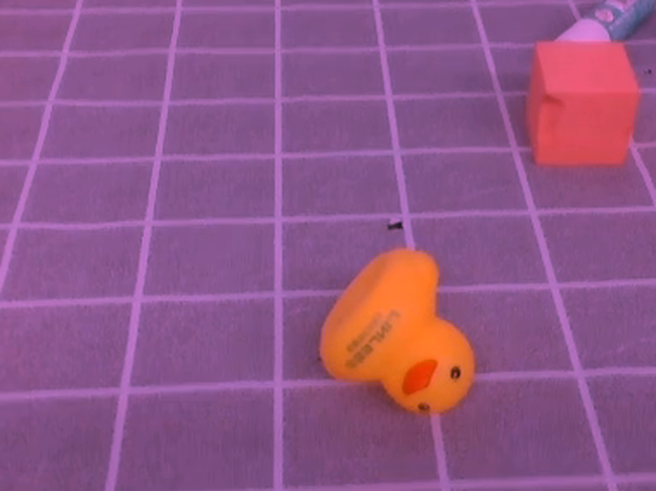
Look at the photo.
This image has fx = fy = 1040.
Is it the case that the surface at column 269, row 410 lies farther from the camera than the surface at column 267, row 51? no
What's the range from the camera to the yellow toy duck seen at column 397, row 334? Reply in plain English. About 32.5 centimetres.
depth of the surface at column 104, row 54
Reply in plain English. Around 49.6 centimetres.
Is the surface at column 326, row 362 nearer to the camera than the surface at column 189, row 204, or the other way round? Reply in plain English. The surface at column 326, row 362 is nearer.
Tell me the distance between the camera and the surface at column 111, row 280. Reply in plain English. It's about 38.3 centimetres away.
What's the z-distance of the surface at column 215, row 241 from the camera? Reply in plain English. 39.9 centimetres from the camera.
